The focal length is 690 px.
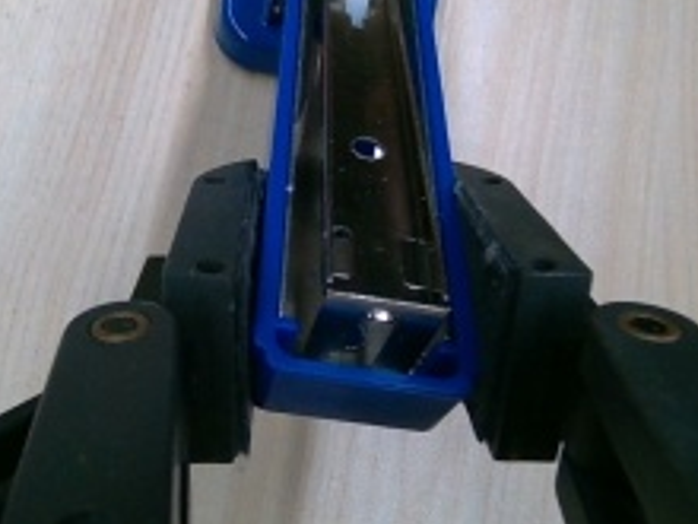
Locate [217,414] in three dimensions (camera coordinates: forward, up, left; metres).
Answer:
(0.076, -0.017, 0.015)

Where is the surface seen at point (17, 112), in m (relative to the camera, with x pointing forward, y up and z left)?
(0.145, 0.033, 0.073)

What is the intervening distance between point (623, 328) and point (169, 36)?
0.123 metres

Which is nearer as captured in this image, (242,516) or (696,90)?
(242,516)

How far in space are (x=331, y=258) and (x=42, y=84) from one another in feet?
0.339

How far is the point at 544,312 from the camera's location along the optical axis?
0.074 meters

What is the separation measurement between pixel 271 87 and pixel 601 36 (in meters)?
0.086

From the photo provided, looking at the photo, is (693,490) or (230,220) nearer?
(693,490)

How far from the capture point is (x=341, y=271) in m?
0.077

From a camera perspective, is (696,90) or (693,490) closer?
(693,490)

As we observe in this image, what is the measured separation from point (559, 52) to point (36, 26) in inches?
4.97

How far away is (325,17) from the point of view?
10.2cm

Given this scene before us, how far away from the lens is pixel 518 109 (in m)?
0.168

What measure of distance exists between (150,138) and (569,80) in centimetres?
10.3

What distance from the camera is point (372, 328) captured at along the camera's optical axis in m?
0.077

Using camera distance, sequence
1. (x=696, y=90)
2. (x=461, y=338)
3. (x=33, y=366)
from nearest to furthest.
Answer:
(x=461, y=338) → (x=33, y=366) → (x=696, y=90)

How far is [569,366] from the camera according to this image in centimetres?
7.7

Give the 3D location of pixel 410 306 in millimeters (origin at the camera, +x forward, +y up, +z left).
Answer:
(76, -5, -7)

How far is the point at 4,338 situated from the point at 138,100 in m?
0.059

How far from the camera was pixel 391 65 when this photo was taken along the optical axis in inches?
3.95

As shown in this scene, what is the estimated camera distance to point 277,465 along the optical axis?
143 millimetres

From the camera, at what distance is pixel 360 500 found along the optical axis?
0.145 metres

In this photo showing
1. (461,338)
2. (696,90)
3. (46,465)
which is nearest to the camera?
(46,465)
